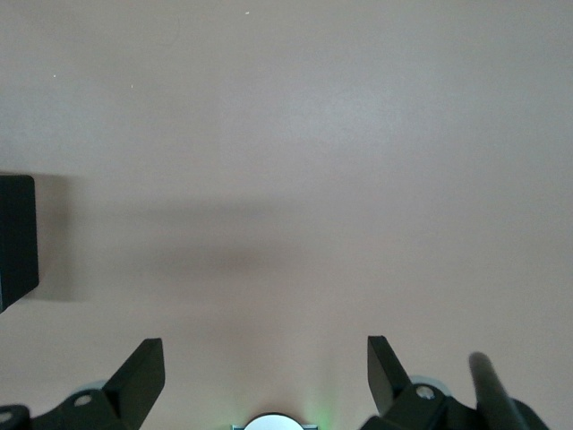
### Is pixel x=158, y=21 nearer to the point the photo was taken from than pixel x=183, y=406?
Yes.

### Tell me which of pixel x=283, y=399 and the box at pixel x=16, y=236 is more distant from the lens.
pixel x=283, y=399

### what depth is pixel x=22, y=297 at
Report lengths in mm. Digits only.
694

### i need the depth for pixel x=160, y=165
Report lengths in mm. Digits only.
645

